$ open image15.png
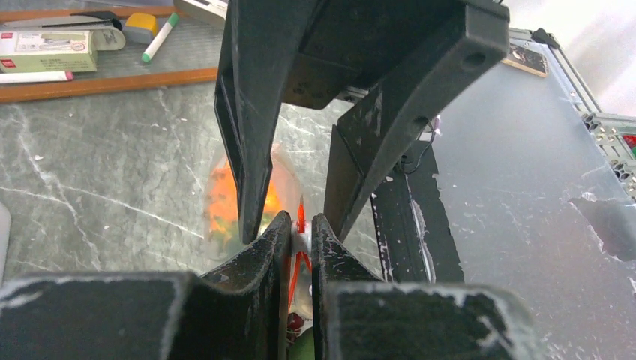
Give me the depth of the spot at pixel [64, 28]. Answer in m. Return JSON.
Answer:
{"answer_m": 0.468}
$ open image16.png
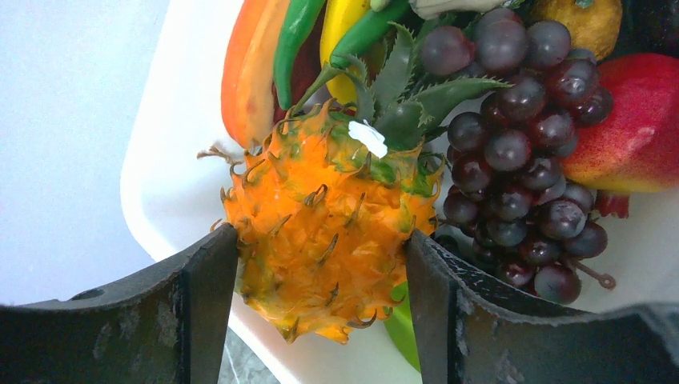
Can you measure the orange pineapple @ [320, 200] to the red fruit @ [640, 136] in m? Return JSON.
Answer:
{"answer_m": 0.150}
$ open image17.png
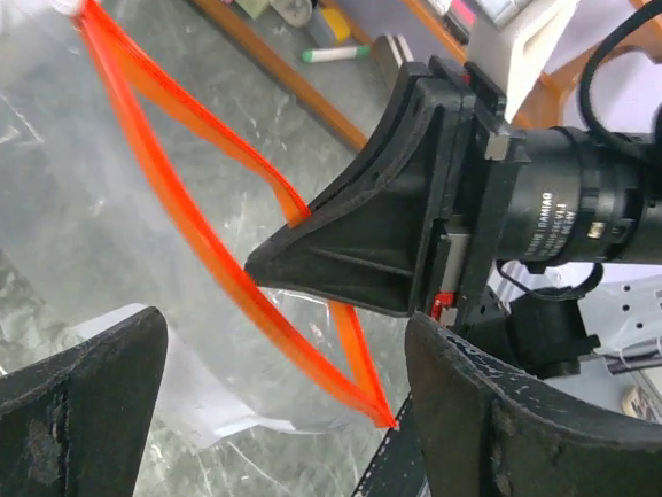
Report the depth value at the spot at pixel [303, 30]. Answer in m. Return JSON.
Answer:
{"answer_m": 0.595}
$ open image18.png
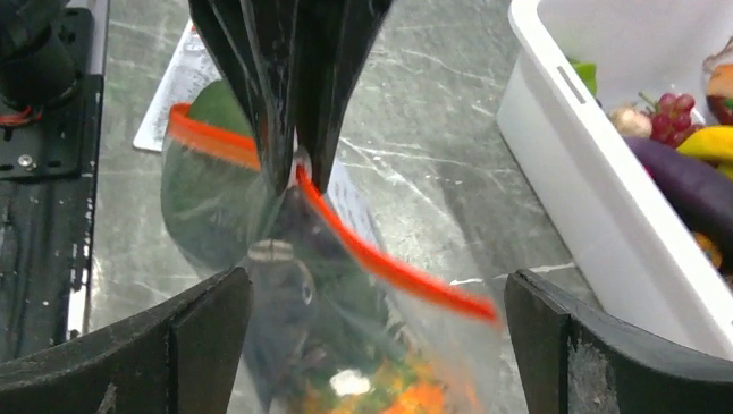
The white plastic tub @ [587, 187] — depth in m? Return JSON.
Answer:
{"answer_m": 0.387}
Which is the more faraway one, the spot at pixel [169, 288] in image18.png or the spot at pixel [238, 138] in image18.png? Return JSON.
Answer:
{"answer": "spot at pixel [169, 288] in image18.png"}
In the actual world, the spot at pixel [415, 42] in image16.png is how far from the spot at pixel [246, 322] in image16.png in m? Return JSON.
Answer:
{"answer_m": 0.170}
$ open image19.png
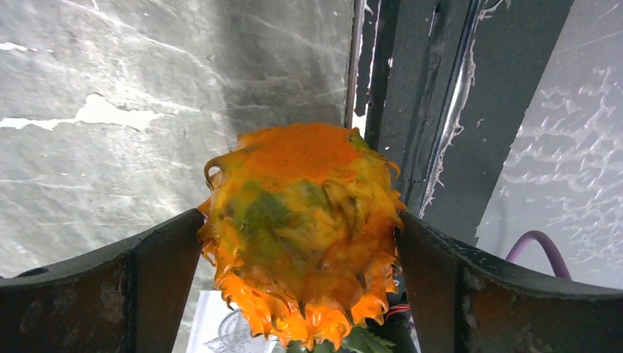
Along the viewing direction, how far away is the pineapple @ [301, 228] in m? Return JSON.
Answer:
{"answer_m": 0.107}
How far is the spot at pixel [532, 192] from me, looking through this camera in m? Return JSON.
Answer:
{"answer_m": 0.249}
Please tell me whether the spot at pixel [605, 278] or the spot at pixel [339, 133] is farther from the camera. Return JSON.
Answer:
{"answer": "spot at pixel [605, 278]"}
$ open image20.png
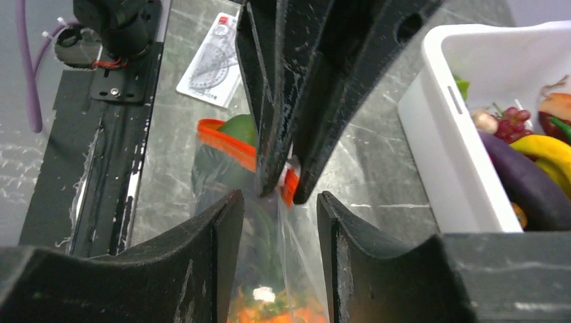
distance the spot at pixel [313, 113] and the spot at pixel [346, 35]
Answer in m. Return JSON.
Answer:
{"answer_m": 0.028}
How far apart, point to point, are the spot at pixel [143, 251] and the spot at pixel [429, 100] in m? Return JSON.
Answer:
{"answer_m": 0.399}
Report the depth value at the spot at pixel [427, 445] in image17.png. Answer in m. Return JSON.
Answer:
{"answer_m": 0.120}
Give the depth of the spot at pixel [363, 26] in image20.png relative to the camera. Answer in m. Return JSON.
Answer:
{"answer_m": 0.091}
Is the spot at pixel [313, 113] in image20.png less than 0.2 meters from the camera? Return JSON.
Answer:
{"answer": true}
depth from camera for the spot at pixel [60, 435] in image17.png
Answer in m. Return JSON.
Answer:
{"answer_m": 0.082}
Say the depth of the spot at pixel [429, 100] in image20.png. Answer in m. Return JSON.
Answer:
{"answer_m": 0.390}
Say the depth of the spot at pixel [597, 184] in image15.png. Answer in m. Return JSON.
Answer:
{"answer_m": 0.587}
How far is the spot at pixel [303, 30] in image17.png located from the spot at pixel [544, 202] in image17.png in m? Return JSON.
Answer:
{"answer_m": 0.483}
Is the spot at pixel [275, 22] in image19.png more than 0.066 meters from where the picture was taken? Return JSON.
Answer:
{"answer": true}
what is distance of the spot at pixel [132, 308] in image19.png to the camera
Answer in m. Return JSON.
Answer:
{"answer_m": 0.091}
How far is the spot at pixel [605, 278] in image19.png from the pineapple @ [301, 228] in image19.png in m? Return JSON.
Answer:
{"answer_m": 0.430}
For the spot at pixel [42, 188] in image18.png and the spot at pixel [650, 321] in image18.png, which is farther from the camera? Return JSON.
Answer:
{"answer": "spot at pixel [42, 188] in image18.png"}
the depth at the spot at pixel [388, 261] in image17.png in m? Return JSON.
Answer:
{"answer_m": 0.215}
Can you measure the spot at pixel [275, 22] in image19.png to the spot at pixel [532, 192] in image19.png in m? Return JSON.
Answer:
{"answer_m": 0.232}
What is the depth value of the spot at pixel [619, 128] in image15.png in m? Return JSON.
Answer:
{"answer_m": 0.673}
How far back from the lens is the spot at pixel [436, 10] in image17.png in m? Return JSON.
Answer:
{"answer_m": 0.503}
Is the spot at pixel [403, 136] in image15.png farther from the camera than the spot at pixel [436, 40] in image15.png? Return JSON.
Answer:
{"answer": true}
